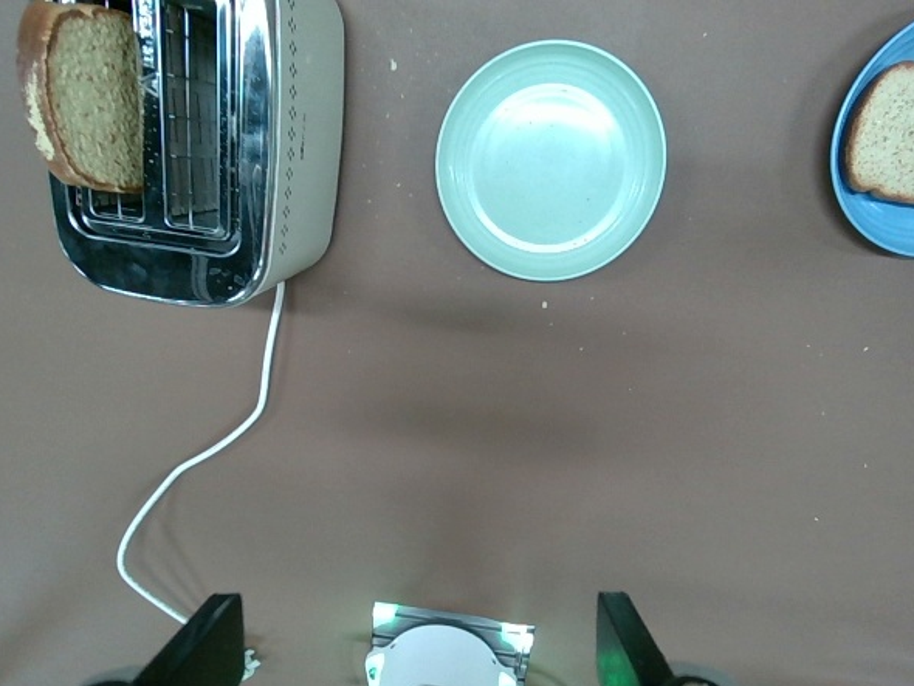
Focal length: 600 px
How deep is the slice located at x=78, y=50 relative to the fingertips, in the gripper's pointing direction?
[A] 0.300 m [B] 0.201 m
[B]
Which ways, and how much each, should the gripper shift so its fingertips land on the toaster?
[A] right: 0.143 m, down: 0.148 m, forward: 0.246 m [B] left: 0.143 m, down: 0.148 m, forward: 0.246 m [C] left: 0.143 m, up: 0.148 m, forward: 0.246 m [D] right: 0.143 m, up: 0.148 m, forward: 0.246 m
[C]
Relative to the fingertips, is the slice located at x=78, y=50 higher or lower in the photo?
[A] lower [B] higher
[B]
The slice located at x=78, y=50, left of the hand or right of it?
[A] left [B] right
[A]
